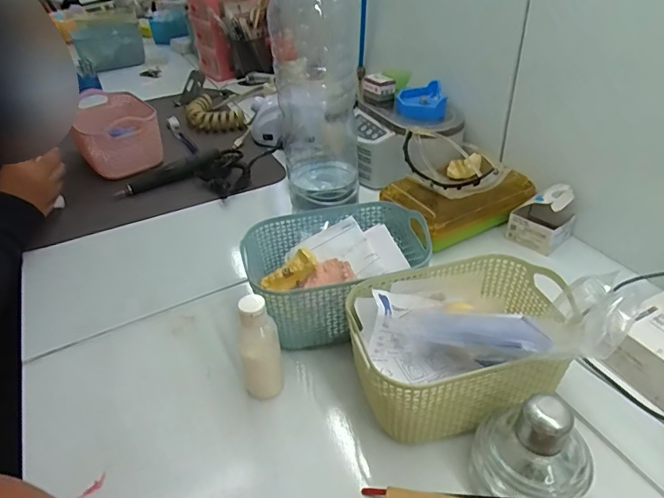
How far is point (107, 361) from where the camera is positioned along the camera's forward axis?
0.470 m

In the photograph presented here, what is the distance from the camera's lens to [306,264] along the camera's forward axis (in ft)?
1.494

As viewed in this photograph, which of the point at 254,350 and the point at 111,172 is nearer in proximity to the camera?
the point at 254,350

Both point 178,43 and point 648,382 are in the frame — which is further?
point 178,43

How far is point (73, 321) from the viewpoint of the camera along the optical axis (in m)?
0.594

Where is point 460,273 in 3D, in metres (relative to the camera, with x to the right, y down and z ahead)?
(0.115, 0.022, 0.426)

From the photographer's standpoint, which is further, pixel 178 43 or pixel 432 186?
pixel 178 43

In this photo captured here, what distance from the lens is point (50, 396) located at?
442mm

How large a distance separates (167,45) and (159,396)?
1259 mm

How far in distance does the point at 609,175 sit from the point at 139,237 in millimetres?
726

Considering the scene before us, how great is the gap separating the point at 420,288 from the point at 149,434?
270 millimetres

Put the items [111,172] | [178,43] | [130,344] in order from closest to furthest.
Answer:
[130,344] < [111,172] < [178,43]

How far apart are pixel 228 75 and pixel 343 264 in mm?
796

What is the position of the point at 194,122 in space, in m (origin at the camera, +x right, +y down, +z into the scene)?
(-0.254, -0.234, 0.886)

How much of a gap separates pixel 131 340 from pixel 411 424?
0.298m

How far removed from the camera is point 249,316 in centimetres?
36.4

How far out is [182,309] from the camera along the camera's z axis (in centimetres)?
50.9

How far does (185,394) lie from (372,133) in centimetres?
40.3

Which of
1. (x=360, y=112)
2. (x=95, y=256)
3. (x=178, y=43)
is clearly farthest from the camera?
(x=178, y=43)

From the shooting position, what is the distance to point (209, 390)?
43.4 cm

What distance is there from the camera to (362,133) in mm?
652

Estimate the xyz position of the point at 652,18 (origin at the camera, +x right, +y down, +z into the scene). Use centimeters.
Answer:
(44.8, -32.3, 66.7)

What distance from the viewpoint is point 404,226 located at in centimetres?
51.8
